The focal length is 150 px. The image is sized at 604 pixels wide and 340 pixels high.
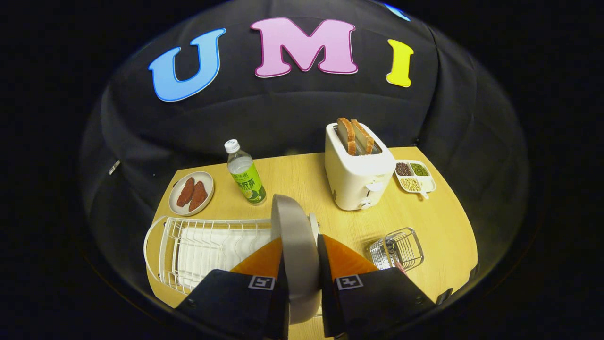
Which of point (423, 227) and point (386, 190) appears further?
point (386, 190)

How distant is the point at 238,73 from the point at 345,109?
0.412 m

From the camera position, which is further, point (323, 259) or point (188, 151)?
point (188, 151)

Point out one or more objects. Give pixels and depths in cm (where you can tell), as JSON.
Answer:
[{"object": "white cap", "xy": [232, 146], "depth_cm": 27.1}, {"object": "pale wooden counter", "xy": [302, 179], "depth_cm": 46.5}, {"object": "white wire dish rack", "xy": [203, 250]}, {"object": "white two-slot toaster", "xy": [358, 172], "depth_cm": 27.0}, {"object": "grey round plate", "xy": [295, 236]}, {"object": "small clear wire basket", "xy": [397, 248]}]

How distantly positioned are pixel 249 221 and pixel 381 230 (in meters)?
0.308

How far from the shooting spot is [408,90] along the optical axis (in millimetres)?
484

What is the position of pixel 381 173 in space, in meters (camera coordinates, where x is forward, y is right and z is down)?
(0.272, 0.145, -0.007)

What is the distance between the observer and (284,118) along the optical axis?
1.669ft

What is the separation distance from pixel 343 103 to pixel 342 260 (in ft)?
1.873

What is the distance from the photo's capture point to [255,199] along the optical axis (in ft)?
1.236

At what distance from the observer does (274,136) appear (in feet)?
1.816

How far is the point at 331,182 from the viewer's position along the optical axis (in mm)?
398

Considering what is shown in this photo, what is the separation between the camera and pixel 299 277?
8.1 cm

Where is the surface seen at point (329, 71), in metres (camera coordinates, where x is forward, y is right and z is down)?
(0.395, 0.077, -0.401)

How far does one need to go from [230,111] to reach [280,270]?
53.6 cm

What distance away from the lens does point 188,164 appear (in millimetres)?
557

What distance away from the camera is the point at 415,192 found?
1.317 ft

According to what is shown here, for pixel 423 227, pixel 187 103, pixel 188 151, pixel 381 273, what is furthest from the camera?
pixel 188 151
